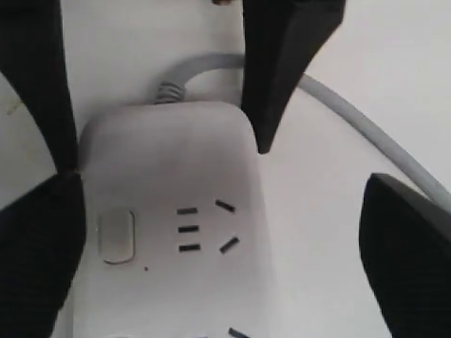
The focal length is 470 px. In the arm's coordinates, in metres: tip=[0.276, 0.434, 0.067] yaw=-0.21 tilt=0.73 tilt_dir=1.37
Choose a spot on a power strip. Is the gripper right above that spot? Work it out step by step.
Power strip: at (176, 268)
Spot straight below the gripper: (218, 247)
Gap right in the picture ≈ -0.015 m
Gap up in the picture ≈ -0.007 m
Picture right, in the arm's axes = (cos(yaw), sin(yaw)) = (cos(-0.21), sin(-0.21)) = (0.978, -0.208)
Picture up, in the arm's axes = (-sin(yaw), cos(yaw)) = (0.208, 0.978)
Move = gap right · picture right + gap up · picture up = -0.015 · (0.978, -0.208) + (-0.007) · (0.208, 0.978) = (-0.016, -0.004) m
Goal = tip + move = (0.276, 0.434) + (-0.016, -0.004) = (0.260, 0.430) m
Length of the move = √((-0.016)² + (-0.004)²) = 0.016 m
Lined up (within 0.02 m)? 0.016 < 0.02, so yes
